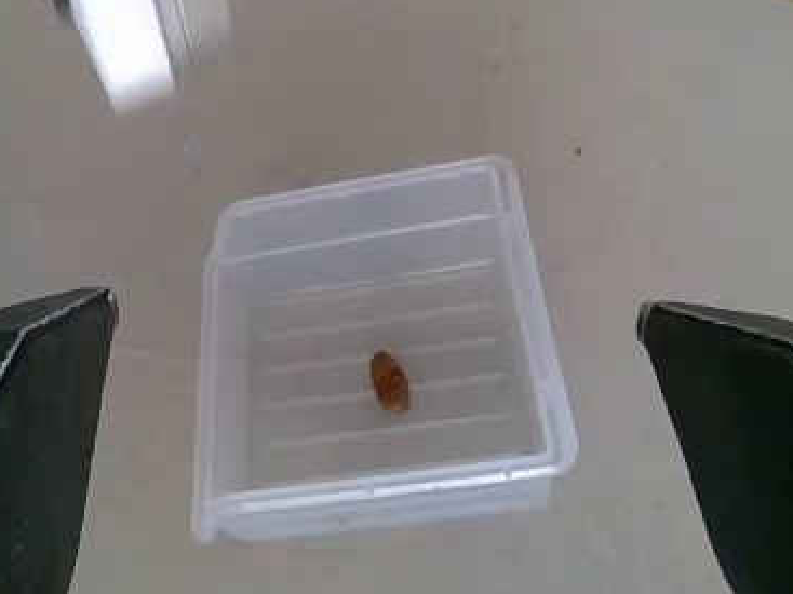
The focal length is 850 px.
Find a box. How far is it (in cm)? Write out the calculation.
Location: (301, 422)
Edge pixels: (201, 371), (547, 329)
Apparent size = √((547 - 201)² + (371 - 329)²) = 349 px
True size ≈ 11.0 cm
Depth = focal length · true size / apparent size = 850 · 11.0 / 349 = 26.8 cm
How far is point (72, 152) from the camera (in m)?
0.369
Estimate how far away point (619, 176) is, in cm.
29.4
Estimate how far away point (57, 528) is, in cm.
8.1
